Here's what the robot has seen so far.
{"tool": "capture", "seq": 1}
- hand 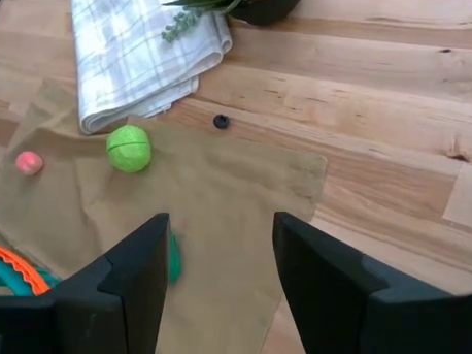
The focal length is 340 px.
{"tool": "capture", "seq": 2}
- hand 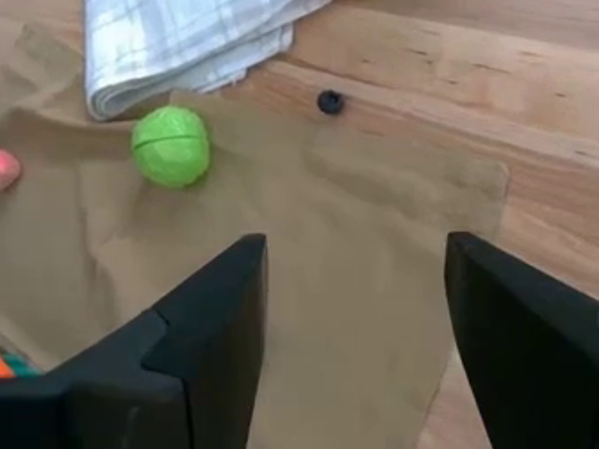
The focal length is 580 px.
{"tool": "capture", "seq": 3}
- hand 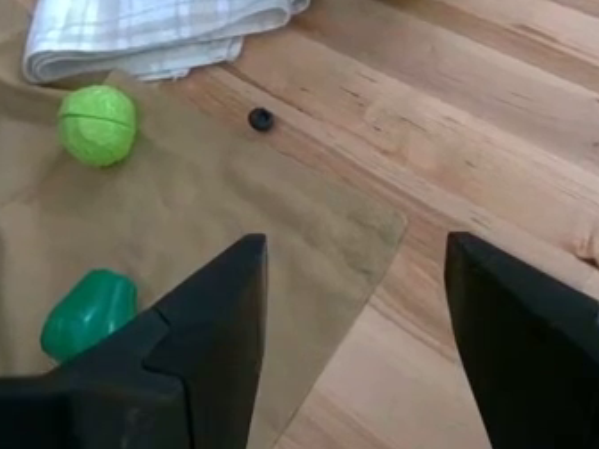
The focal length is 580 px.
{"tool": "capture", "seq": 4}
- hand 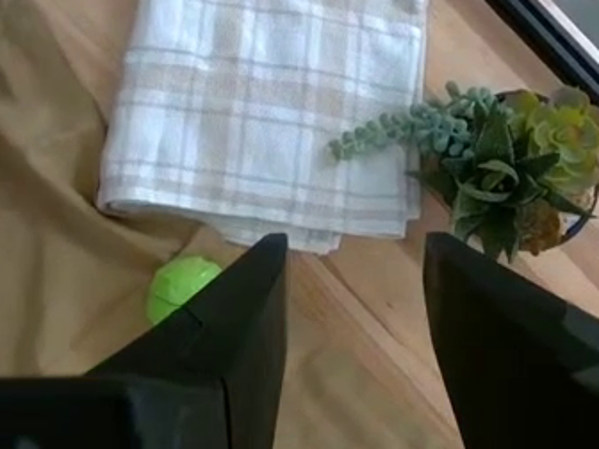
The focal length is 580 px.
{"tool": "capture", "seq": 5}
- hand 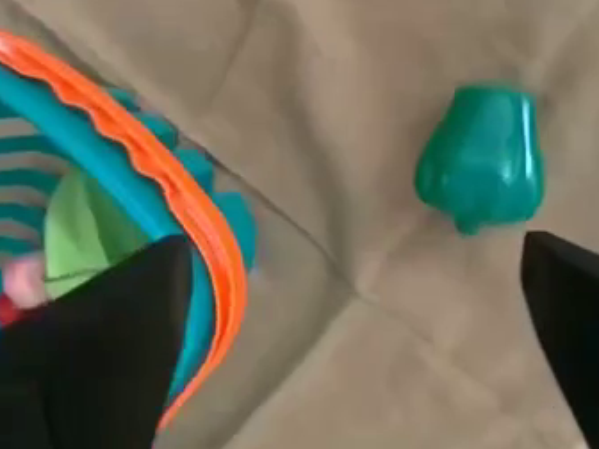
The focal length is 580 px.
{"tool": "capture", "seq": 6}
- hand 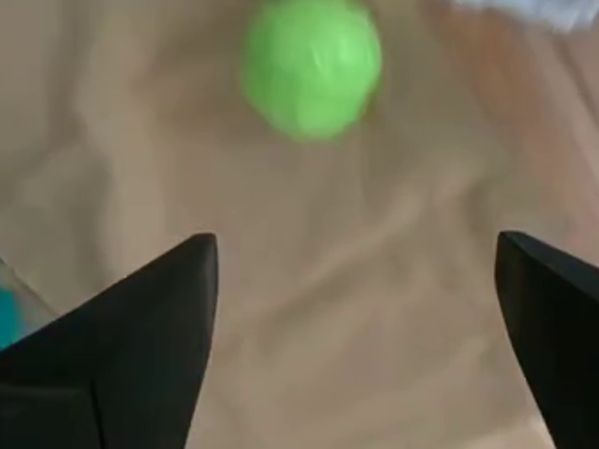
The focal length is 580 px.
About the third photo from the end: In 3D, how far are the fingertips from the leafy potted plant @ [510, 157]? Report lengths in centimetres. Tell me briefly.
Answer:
Around 24 centimeters to the leafy potted plant @ [510, 157].
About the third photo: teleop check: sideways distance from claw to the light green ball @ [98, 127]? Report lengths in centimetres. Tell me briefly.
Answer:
Close to 14 centimeters to the left.
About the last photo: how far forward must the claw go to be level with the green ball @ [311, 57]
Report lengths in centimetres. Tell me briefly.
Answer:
9 centimeters or so.
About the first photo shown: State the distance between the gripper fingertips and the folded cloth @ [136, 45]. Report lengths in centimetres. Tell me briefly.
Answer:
About 35 centimeters.
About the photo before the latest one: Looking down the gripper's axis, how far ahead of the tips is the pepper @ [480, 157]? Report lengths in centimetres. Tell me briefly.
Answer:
Close to 9 centimeters.
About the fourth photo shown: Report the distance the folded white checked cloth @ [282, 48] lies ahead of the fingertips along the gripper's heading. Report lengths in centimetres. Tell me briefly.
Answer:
30 centimeters or so.
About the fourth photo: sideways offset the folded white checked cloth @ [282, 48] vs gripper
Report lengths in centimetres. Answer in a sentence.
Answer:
It's 3 centimeters to the left.
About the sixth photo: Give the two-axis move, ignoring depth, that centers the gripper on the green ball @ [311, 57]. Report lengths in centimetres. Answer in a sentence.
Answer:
Translate 1 centimeter to the left and 2 centimeters up.
